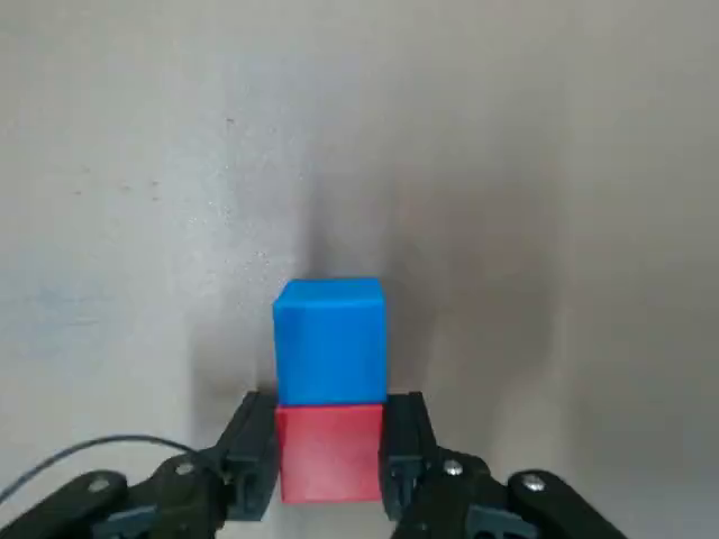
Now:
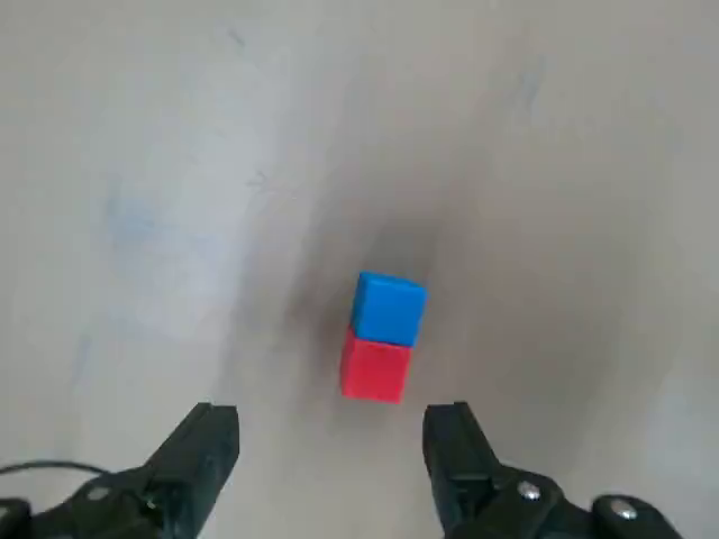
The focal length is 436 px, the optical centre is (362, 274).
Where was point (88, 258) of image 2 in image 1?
out of view
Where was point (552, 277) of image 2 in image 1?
[612, 206]
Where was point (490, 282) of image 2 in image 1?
[508, 242]
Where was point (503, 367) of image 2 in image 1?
[570, 374]
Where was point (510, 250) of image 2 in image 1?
[528, 181]
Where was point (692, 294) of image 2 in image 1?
out of view
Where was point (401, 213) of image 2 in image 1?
[325, 172]
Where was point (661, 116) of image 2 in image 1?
out of view
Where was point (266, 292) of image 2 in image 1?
[150, 354]
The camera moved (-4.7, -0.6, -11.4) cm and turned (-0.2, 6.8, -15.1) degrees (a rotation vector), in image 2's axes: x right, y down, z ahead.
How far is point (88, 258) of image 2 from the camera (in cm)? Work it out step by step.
Match in image 1: out of view, so can't triangulate
Depth ≈ 25.3 cm
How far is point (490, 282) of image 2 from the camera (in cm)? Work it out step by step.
Match in image 1: (508, 242)
Lens distortion: small
Without the rotation = (508, 242) rotated by (0.2, -6.8, 15.1) degrees = (456, 273)
Disparity in x = 456 − 490 = -34 px
Pixels from centre = 456 − 362 = 94 px
Depth = (focal length × move right − pixels from centre × move ahead) / disparity = (436 × (-4.7) − 94 × (-11.4)) / (-34) = (-2049.2 − (-1071.6)) / (-34) = -977.6 / (-34) = 28.8 cm
